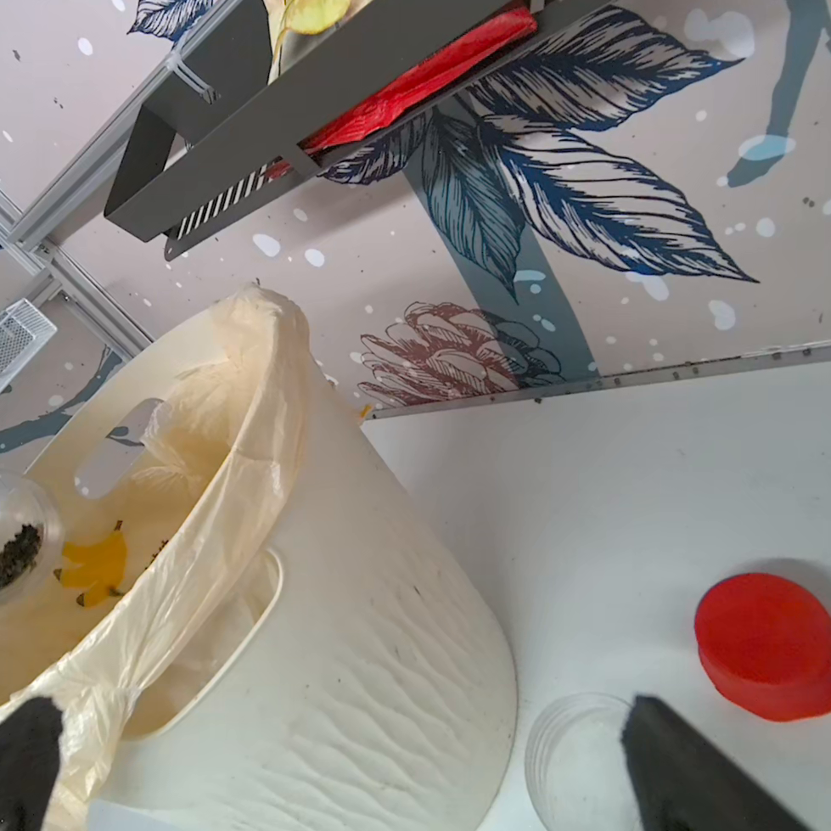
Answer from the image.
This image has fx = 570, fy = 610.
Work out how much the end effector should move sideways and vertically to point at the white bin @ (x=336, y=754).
left: 2 mm / down: 185 mm
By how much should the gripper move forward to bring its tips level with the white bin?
118 mm
